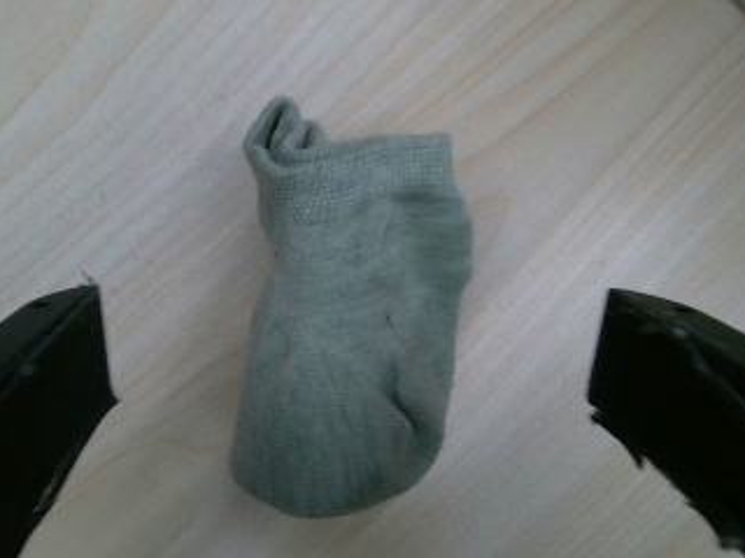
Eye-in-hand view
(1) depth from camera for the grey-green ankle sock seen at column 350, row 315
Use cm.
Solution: Close to 10.8 centimetres.
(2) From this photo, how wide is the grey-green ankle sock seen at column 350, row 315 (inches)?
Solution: Somewhere near 1.9 inches.
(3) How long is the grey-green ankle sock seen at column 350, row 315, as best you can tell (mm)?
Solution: close to 80 millimetres
